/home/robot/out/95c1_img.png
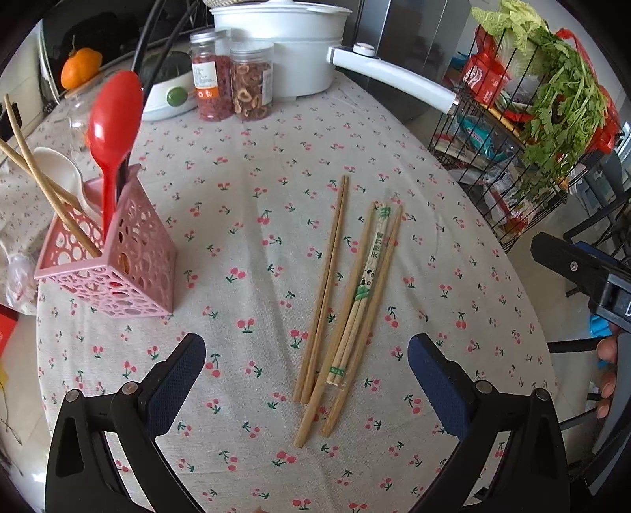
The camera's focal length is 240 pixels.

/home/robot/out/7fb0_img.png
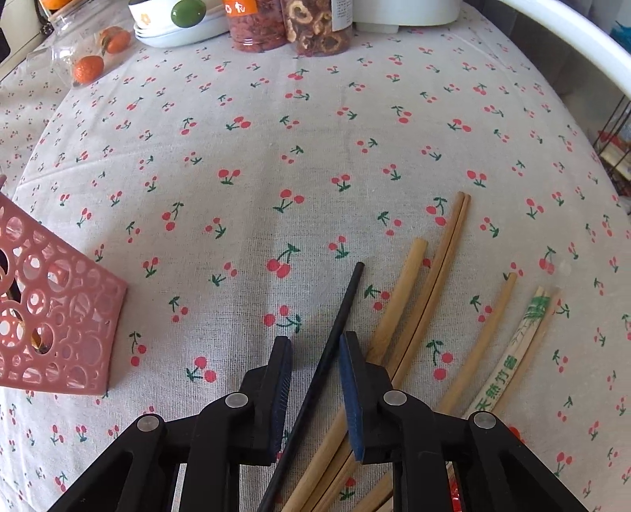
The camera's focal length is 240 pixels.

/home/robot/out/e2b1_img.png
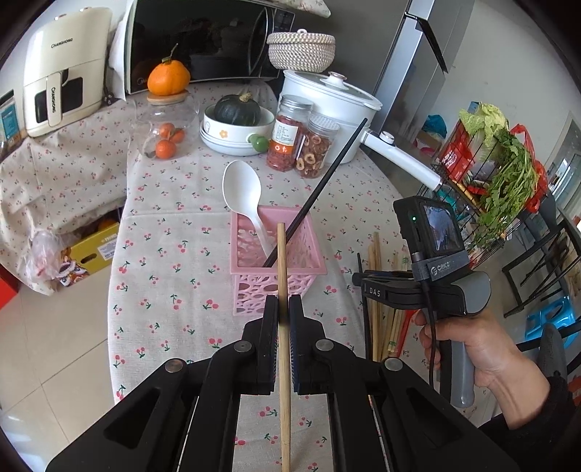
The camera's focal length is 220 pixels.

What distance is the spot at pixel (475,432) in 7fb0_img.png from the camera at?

6.2 cm

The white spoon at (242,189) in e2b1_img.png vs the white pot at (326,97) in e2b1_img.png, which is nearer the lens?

the white spoon

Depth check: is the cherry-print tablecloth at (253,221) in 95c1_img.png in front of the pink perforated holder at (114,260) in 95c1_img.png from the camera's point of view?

nope

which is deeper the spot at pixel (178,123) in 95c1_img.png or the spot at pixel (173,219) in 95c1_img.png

the spot at pixel (178,123) in 95c1_img.png

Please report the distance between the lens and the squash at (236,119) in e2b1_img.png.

38.0 cm

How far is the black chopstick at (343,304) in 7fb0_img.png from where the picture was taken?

13.1 cm

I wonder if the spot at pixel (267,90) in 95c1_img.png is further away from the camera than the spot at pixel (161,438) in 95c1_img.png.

yep

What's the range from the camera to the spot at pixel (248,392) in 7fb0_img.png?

8.4 cm

